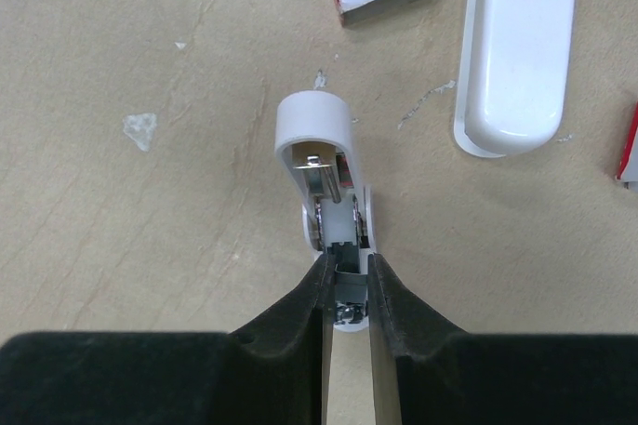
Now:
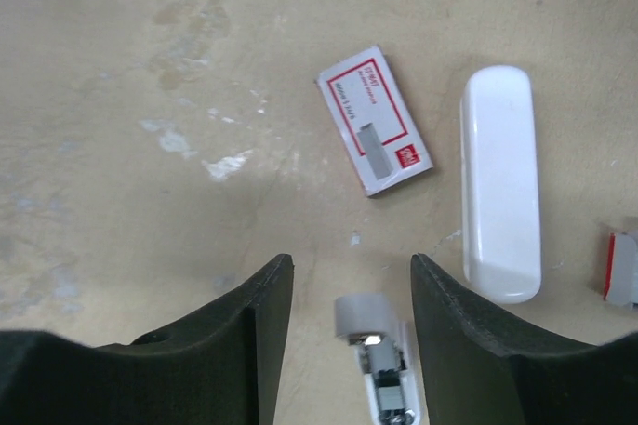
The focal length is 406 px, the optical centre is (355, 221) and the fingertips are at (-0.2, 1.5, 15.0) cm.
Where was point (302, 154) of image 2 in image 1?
out of view
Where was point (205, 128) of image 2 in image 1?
out of view
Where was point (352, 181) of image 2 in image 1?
[324, 2]
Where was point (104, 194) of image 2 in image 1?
out of view
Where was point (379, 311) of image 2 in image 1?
[336, 116]
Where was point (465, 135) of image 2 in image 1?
out of view
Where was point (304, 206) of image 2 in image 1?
[258, 31]
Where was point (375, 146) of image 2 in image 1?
out of view
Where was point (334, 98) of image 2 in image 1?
out of view
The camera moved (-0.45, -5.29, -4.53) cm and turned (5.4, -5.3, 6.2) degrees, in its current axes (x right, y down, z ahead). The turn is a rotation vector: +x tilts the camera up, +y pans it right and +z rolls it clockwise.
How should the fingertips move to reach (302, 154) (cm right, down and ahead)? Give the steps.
Match in image 1: out of view, so can't triangulate
Estimated depth ≈ 22.7 cm
Right of the camera = (x − centre x) × depth ÷ focal length = (302 − 355) × 22.7 ÷ 406 = -3.0 cm
Down from the camera = (y − centre y) × depth ÷ focal length = (154 − 221) × 22.7 ÷ 406 = -3.7 cm
Offset = (right, down, depth) − fingertips = (-3.0, -3.7, 22.7) − (-0.2, 1.5, 15.0) = (-2.8, -5.2, 7.7) cm
Is that point where the fingertips would close? no
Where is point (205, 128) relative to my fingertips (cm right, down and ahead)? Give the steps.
Match in image 1: out of view, so can't triangulate
Estimated depth ≈ 23.6 cm
Right of the camera = (x − centre x) × depth ÷ focal length = (205 − 355) × 23.6 ÷ 406 = -8.7 cm
Down from the camera = (y − centre y) × depth ÷ focal length = (128 − 221) × 23.6 ÷ 406 = -5.4 cm
Offset = (right, down, depth) − fingertips = (-8.7, -5.4, 23.6) − (-0.2, 1.5, 15.0) = (-8.5, -6.9, 8.6) cm
Is that point where the fingertips would close? no
